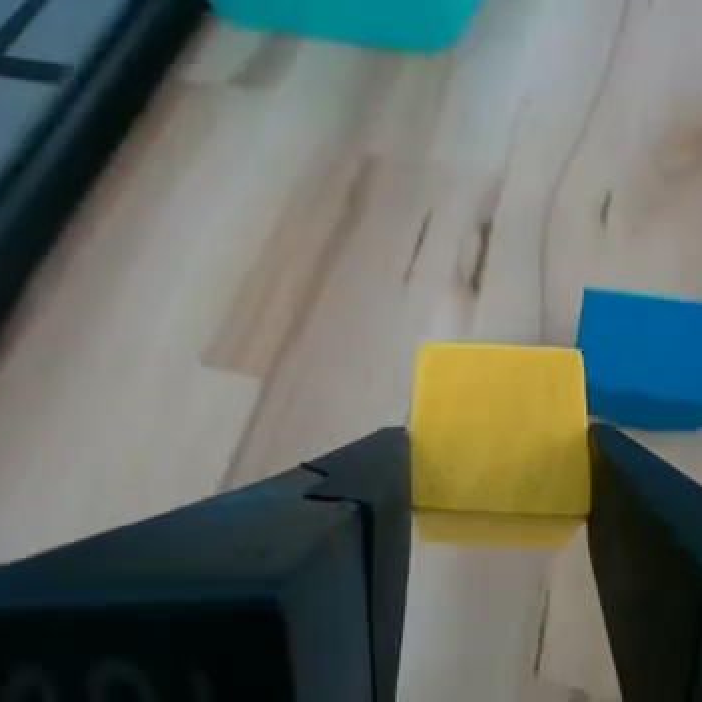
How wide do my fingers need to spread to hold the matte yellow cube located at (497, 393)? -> 1.1 inches
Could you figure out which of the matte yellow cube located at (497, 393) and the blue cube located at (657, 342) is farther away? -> the blue cube
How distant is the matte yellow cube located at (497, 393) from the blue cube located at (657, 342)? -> 2.8 inches
